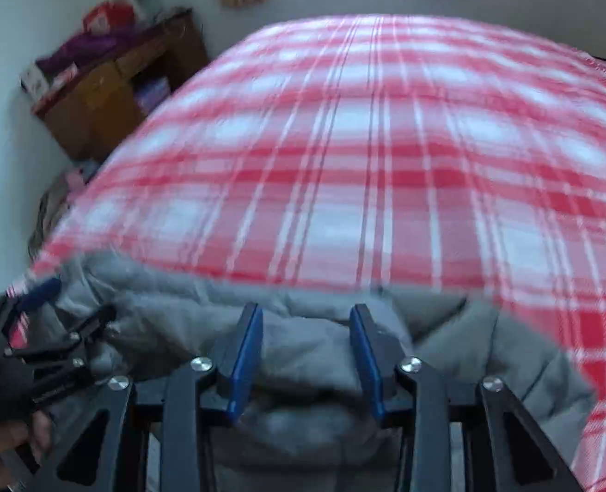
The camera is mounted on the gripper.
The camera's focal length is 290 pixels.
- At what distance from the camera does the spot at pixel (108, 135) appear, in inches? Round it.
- About 45 in
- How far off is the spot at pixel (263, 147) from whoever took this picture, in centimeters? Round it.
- About 32 cm
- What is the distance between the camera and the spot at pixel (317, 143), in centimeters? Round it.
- About 30 cm
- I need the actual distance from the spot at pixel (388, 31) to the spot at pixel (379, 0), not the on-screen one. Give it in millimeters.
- About 1066 mm
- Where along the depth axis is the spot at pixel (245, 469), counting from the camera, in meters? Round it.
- About 0.12 m
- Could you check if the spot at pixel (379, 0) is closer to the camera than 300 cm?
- Yes
